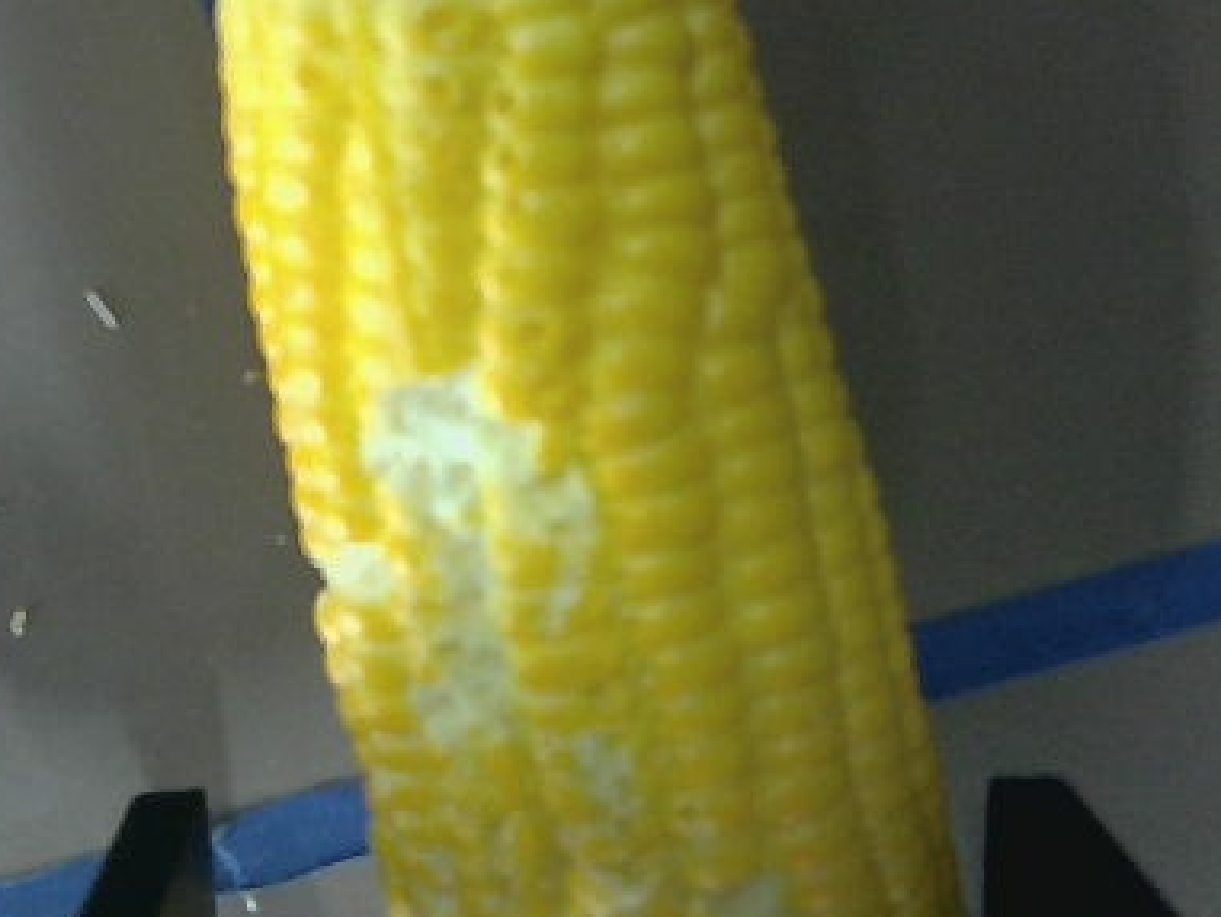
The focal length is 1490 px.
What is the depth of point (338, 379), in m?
0.113
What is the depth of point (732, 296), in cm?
11.0
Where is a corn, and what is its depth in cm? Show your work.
Location: (620, 665)
Opposite edges: (270, 371), (805, 255)
Apparent size = sqrt((805 - 270)^2 + (371 - 255)^2) = 547 px
Physical size ≈ 4.3 cm
Depth = focal length * physical size / apparent size = 1490 * 4.3 / 547 = 11.7 cm
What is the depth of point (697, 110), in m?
0.109
